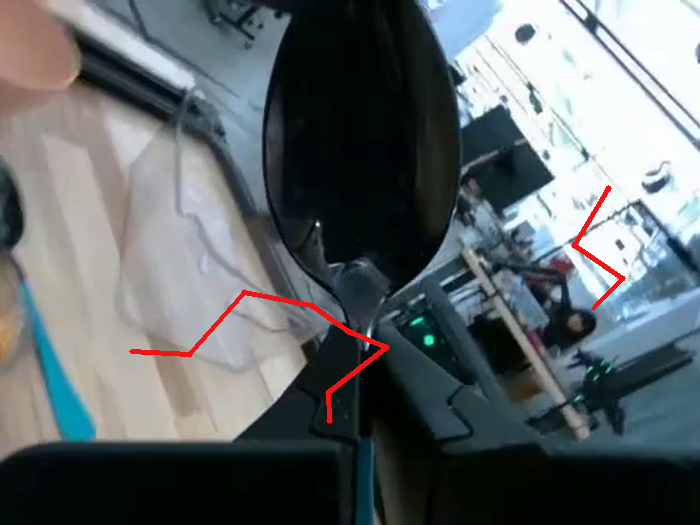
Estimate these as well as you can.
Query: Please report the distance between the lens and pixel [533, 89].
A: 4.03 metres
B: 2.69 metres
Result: A: 4.03 metres
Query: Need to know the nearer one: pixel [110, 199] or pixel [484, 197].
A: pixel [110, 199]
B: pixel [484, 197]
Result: A: pixel [110, 199]
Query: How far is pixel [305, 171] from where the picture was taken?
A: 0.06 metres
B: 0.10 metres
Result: B: 0.10 metres
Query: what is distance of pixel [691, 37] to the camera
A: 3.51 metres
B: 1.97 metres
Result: A: 3.51 metres
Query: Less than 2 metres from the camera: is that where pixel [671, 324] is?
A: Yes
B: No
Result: B: No
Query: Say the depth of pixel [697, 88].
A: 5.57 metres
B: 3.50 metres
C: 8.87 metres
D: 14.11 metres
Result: B: 3.50 metres
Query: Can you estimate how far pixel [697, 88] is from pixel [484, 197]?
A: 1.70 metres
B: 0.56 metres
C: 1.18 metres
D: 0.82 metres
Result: A: 1.70 metres
